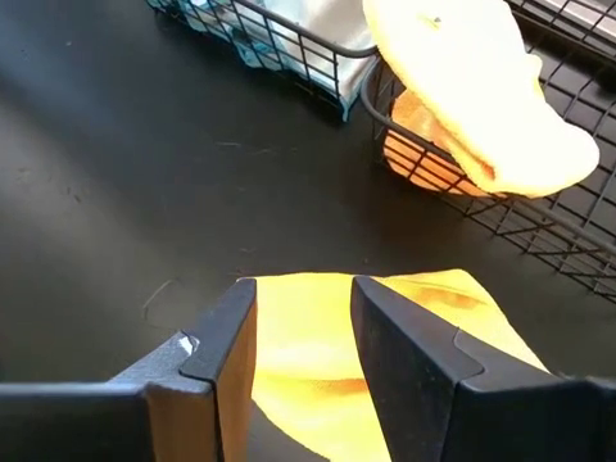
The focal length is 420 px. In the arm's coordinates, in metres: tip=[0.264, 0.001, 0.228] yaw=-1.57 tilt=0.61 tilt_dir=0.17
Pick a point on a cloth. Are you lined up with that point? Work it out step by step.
Cloth: at (309, 393)
Spot straight below the gripper: (322, 320)
Offset right in the picture ≈ -0.010 m
Offset up in the picture ≈ -0.053 m
Picture right, in the arm's axes = (cos(yaw), sin(yaw)) = (cos(-1.57), sin(-1.57)) = (0.001, -1.000)
Picture up, in the arm's axes = (-sin(yaw), cos(yaw)) = (1.000, 0.001)
Move = offset right · picture right + offset up · picture up = -0.010 · (0.001, -1.000) + (-0.053) · (1.000, 0.001) = (-0.053, 0.010) m
Target = tip + move = (0.264, 0.001) + (-0.053, 0.010) = (0.211, 0.011) m
Length of the move = √((-0.053)² + 0.010²) = 0.054 m
Lined up (within 0.02 m)? 0.054 ≥ 0.02, so no
